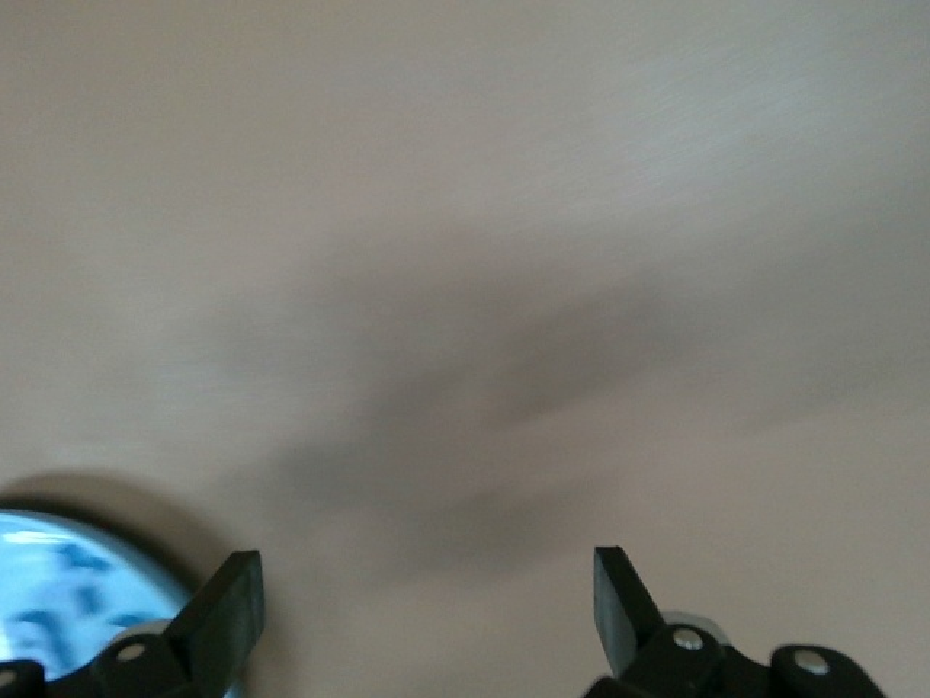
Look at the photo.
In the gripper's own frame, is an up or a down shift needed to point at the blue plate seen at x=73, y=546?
down

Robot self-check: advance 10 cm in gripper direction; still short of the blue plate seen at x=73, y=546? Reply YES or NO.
NO

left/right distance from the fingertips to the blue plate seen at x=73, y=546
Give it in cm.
16.3 cm to the left

